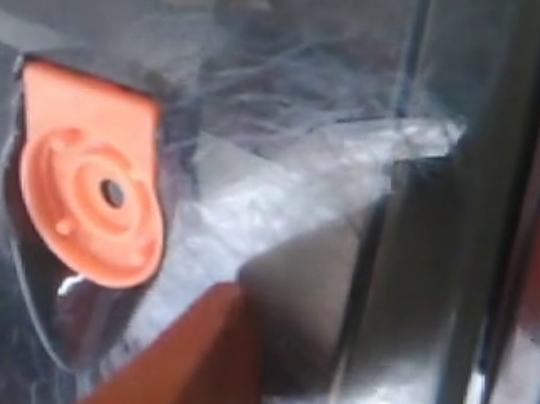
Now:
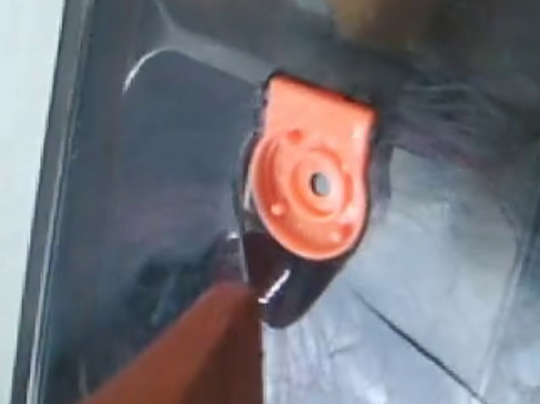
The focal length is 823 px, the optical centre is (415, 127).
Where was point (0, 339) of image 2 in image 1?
out of view
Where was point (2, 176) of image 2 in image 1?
out of view
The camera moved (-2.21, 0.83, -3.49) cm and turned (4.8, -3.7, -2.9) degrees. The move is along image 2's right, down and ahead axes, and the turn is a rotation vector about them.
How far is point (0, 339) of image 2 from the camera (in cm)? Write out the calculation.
Same point in image 1: out of view, so can't triangulate
Depth by eye ≈ 37.9 cm
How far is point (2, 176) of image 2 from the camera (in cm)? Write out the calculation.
Same point in image 1: out of view, so can't triangulate
Depth by eye ≈ 37.7 cm
